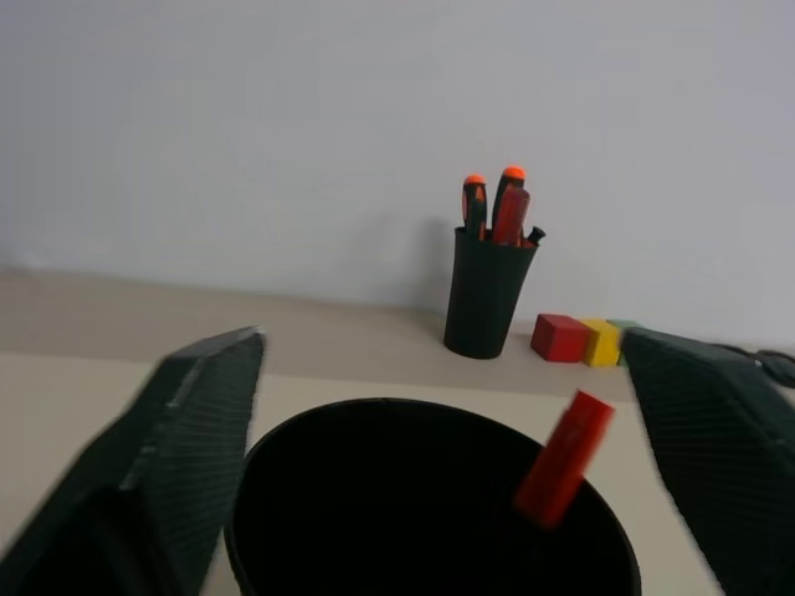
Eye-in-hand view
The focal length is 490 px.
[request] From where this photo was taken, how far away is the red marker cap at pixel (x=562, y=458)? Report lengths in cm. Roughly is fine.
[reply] Approximately 13 cm
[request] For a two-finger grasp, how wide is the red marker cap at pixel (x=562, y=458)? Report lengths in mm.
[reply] Approximately 12 mm
